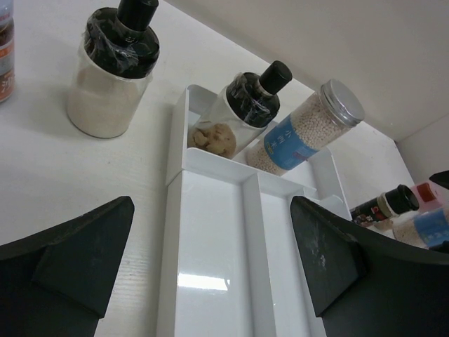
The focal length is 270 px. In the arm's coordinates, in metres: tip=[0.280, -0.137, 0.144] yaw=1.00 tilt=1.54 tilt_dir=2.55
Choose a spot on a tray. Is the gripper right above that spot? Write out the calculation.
Tray: pixel (233, 280)
Where the gripper would land: (131, 269)
Gap right in the image ~ 0.106 m
Gap up in the image ~ 0.006 m (as if seen from straight overhead; perspective puts the point's pixel below the landing spot)
Image right, in the arm's axes = (cos(yaw), sin(yaw)) = (cos(1.00), sin(1.00)) = (0.540, 0.841)
Image up, in the arm's axes = (-sin(yaw), cos(yaw)) = (-0.841, 0.540)
Move = gap right * image right + gap up * image up = 0.106 * (0.540, 0.841) + 0.006 * (-0.841, 0.540) = (0.052, 0.092) m
Goal = tip + move = (0.280, -0.137) + (0.052, 0.092) = (0.332, -0.045) m
Length of the move = sqrt(0.052**2 + 0.092**2) = 0.106 m
Lined up (within 0.02 m)? 0.106 >= 0.02, so no
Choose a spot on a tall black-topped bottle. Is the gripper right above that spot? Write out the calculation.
Tall black-topped bottle: pixel (119, 48)
Where the gripper would land: (131, 269)
Gap right in the image ~ -0.072 m
Gap up in the image ~ 0.121 m
Image right, in the arm's axes = (cos(yaw), sin(yaw)) = (cos(1.00), sin(1.00)) = (0.540, 0.841)
Image up, in the arm's axes = (-sin(yaw), cos(yaw)) = (-0.841, 0.540)
Move = gap right * image right + gap up * image up = -0.072 * (0.540, 0.841) + 0.121 * (-0.841, 0.540) = (-0.141, 0.005) m
Goal = tip + move = (0.280, -0.137) + (-0.141, 0.005) = (0.139, -0.132) m
Length of the move = sqrt((-0.141)**2 + 0.005**2) = 0.141 m
Lined up (within 0.02 m)? 0.141 >= 0.02, so no
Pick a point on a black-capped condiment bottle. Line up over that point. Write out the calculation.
Black-capped condiment bottle: pixel (398, 201)
Where the gripper would land: (131, 269)
Gap right in the image ~ 0.326 m
Gap up in the image ~ 0.123 m
Image right, in the arm's axes = (cos(yaw), sin(yaw)) = (cos(1.00), sin(1.00)) = (0.540, 0.841)
Image up, in the arm's axes = (-sin(yaw), cos(yaw)) = (-0.841, 0.540)
Move = gap right * image right + gap up * image up = 0.326 * (0.540, 0.841) + 0.123 * (-0.841, 0.540) = (0.073, 0.341) m
Goal = tip + move = (0.280, -0.137) + (0.073, 0.341) = (0.353, 0.204) m
Length of the move = sqrt(0.073**2 + 0.341**2) = 0.349 m
Lined up already (within 0.02 m)? 0.349 >= 0.02, so no
